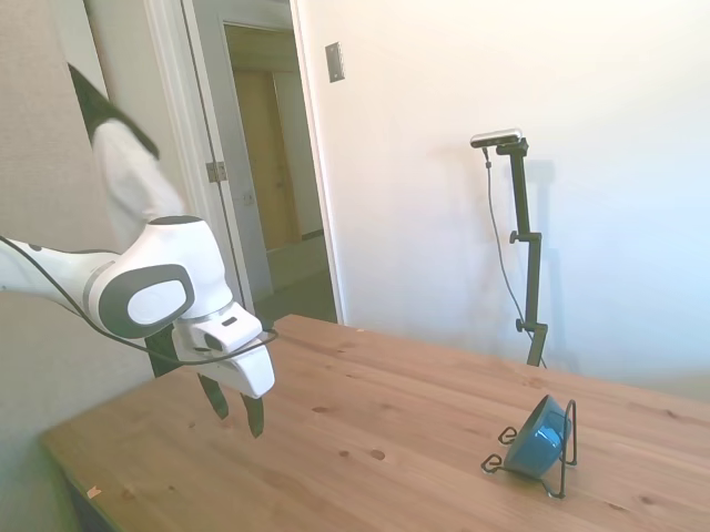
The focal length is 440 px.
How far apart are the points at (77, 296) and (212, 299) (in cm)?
16.2
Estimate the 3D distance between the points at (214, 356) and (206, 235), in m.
0.184
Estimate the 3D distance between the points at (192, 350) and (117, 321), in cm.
19.1
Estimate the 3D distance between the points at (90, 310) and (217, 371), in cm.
19.6
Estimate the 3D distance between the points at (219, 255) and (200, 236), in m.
0.041
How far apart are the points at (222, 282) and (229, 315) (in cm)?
4.8
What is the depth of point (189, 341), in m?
0.611
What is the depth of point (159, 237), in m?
0.550
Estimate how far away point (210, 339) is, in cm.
59.0
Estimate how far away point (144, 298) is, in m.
0.511
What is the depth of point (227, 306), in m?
0.615
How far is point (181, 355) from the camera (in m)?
0.706
